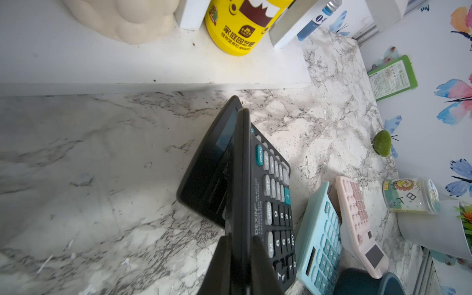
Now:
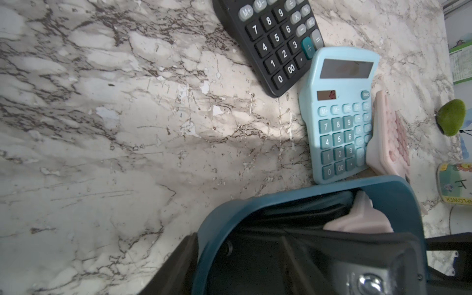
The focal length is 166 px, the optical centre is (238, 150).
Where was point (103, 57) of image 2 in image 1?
out of view
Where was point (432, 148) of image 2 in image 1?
[375, 174]
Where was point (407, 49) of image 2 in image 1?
[343, 102]
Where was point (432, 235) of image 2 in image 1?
[390, 246]
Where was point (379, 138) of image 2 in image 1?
[347, 232]
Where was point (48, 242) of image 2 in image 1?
out of view
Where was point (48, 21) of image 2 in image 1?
out of view
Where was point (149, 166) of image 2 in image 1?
out of view
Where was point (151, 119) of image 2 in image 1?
out of view
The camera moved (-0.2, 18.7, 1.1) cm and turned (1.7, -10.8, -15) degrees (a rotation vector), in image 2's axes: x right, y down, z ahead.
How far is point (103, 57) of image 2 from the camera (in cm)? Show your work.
Match in image 1: out of view, so can't triangulate
Depth ~ 12.7 cm
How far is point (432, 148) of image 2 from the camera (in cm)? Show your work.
Match in image 1: (375, 174)
Lens distortion: small
Without the rotation = (375, 174) rotated by (-1.7, 10.8, 15) degrees = (424, 231)
Shift in y = 231 - 148 = 83 px
Pixels from centre = 231 - 150 = 81 px
Depth = (focal length * move down - pixels from centre * move ahead) / shift = (166 * 18.7 - 81 * 1.1) / 83 = (3104.2 - 89.1) / 83 = 3015.1 / 83 = 36.3 cm
